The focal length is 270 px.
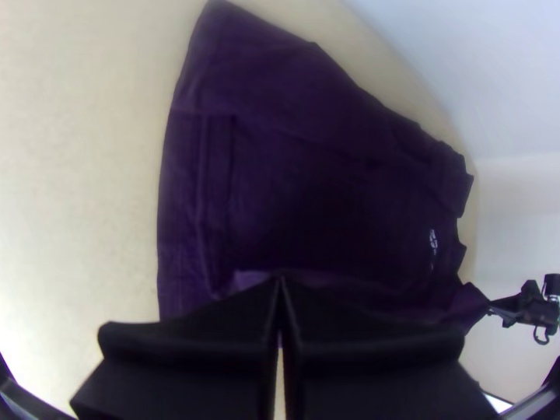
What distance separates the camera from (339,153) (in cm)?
27.9

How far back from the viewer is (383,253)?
33.2cm

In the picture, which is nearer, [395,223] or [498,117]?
[395,223]

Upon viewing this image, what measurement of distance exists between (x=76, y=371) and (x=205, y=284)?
134 millimetres

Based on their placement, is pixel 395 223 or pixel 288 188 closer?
pixel 288 188

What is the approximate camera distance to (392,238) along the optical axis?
344 millimetres

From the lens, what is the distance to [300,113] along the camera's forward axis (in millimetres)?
240

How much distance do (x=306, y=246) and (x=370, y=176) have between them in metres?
0.125

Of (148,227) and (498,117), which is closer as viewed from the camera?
(148,227)

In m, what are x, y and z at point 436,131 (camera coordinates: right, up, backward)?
(0.349, 0.178, -0.508)

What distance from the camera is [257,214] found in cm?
22.6

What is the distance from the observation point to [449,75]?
1.925ft

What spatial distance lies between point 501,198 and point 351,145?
1168mm

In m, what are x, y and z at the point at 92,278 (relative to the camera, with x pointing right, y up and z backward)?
(-0.133, -0.047, -0.151)

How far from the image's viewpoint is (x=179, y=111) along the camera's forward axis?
0.614 feet

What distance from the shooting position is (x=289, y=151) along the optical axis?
24.8 centimetres

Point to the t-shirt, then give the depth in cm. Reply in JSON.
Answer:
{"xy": [313, 201], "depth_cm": 26.4}

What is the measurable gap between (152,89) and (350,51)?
28.8 centimetres
